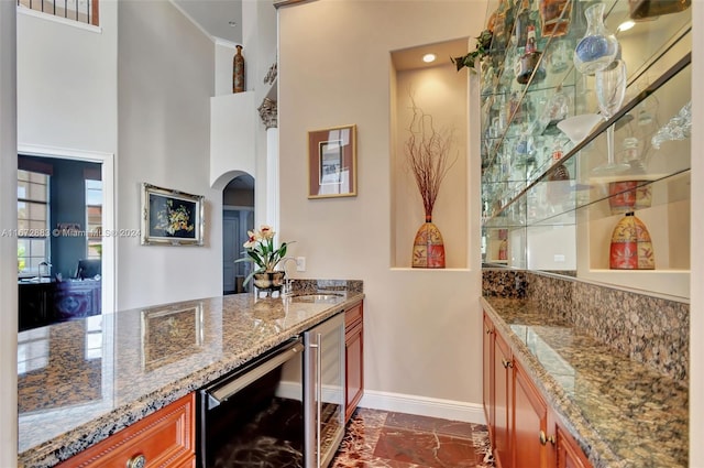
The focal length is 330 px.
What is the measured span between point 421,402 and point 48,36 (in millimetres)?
5289

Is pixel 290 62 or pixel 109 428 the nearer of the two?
pixel 109 428

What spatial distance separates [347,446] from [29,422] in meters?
1.84

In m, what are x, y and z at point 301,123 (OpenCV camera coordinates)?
(-0.43, -0.94, 2.77)

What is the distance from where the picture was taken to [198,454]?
0.84 meters

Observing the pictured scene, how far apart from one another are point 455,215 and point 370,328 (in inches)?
46.5

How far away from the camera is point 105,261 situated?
375 cm

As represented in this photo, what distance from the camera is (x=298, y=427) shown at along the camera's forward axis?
56.3 inches

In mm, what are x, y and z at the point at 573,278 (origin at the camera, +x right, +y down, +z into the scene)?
(1027, 204, 1510)

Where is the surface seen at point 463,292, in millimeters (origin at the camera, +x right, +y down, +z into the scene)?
(819, 427, 2389)

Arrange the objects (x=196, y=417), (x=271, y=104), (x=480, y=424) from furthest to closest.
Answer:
1. (x=271, y=104)
2. (x=480, y=424)
3. (x=196, y=417)

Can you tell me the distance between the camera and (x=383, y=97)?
2580 millimetres

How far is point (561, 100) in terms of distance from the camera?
130 cm

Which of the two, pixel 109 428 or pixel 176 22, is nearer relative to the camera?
pixel 109 428

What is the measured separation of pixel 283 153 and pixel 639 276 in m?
2.46

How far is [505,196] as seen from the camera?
7.16 ft

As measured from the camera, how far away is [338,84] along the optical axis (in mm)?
2699

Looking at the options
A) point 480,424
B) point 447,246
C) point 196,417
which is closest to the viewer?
point 196,417

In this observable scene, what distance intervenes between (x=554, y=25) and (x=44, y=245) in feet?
19.6

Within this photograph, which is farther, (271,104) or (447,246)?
(271,104)

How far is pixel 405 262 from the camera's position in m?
2.88

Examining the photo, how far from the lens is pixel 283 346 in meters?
1.28

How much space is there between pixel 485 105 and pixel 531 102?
0.83 meters
